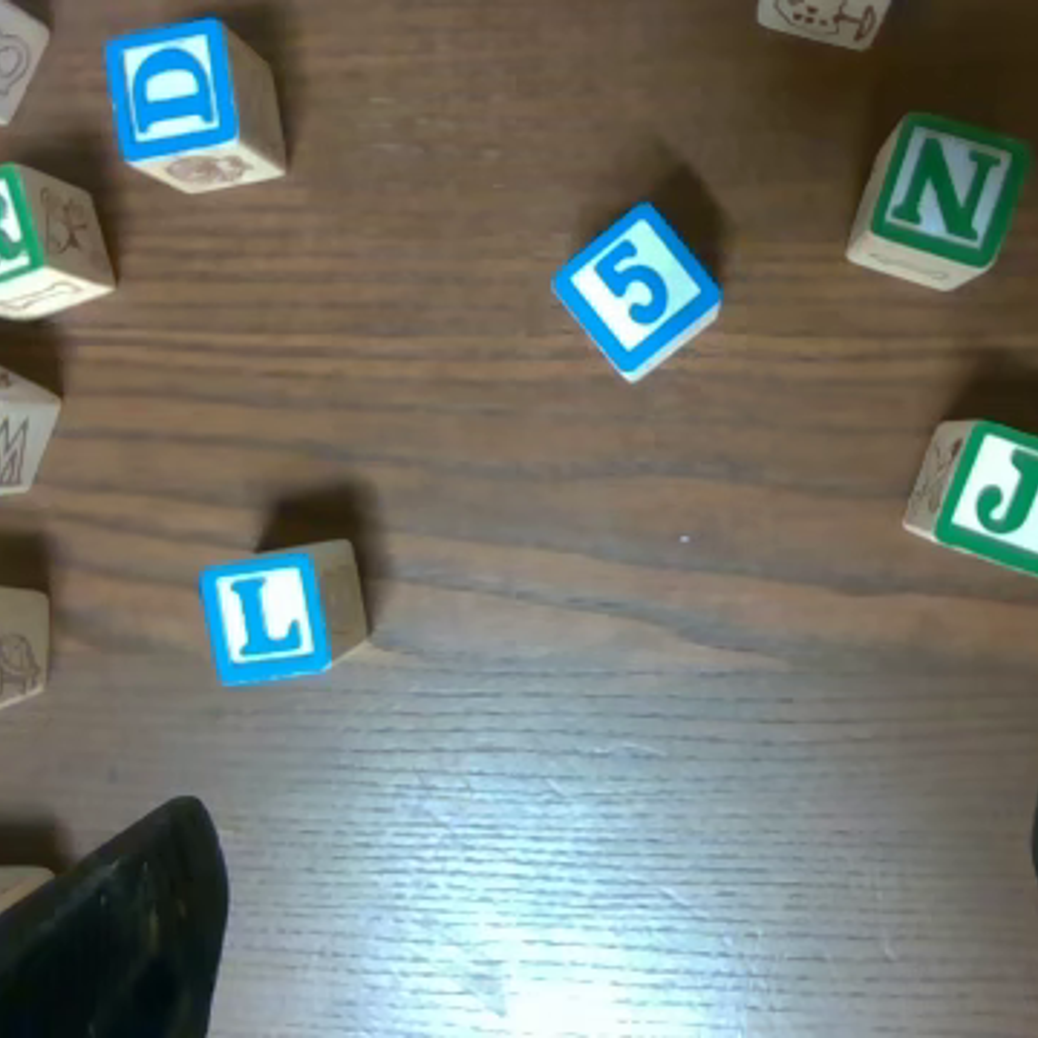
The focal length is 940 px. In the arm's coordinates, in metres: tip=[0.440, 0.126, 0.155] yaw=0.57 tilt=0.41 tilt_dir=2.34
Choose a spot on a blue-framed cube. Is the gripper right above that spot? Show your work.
Blue-framed cube: pixel (638, 289)
Spot straight below the gripper: (652, 627)
Gap right in the picture ≈ -0.003 m
Gap up in the picture ≈ 0.084 m
Picture right, in the arm's axes = (cos(yaw), sin(yaw)) = (cos(0.57), sin(0.57)) = (0.842, 0.540)
Picture up, in the arm's axes = (-sin(yaw), cos(yaw)) = (-0.540, 0.842)
Move = gap right · picture right + gap up · picture up = -0.003 · (0.842, 0.540) + 0.084 · (-0.540, 0.842) = (-0.048, 0.069) m
Goal = tip + move = (0.440, 0.126) + (-0.048, 0.069) = (0.392, 0.195) m
Distance to move = √((-0.048)² + 0.069²) = 0.084 m
Lined up (within 0.02 m)? 0.084 ≥ 0.02, so no
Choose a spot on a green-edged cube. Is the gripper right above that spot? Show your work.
Green-edged cube: pixel (950, 168)
Spot straight below the gripper: (652, 627)
Gap right in the picture ≈ 0.067 m
Gap up in the picture ≈ 0.110 m
Picture right, in the arm's axes = (cos(yaw), sin(yaw)) = (cos(0.57), sin(0.57)) = (0.842, 0.540)
Picture up, in the arm's axes = (-sin(yaw), cos(yaw)) = (-0.540, 0.842)
Move = gap right · picture right + gap up · picture up = 0.067 · (0.842, 0.540) + 0.110 · (-0.540, 0.842) = (-0.003, 0.129) m
Goal = tip + move = (0.440, 0.126) + (-0.003, 0.129) = (0.437, 0.255) m
Distance to move = √((-0.003)² + 0.129²) = 0.129 m
Lined up (within 0.02 m)? 0.129 ≥ 0.02, so no
